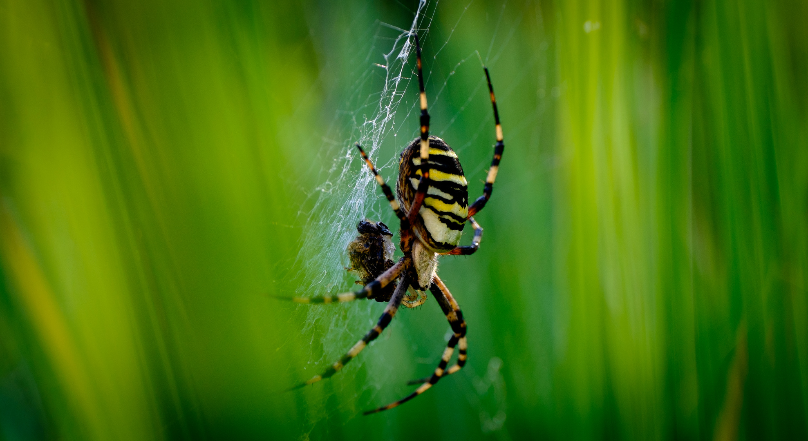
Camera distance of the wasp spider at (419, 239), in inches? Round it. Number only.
2

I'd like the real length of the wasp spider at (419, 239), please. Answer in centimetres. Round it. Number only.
4

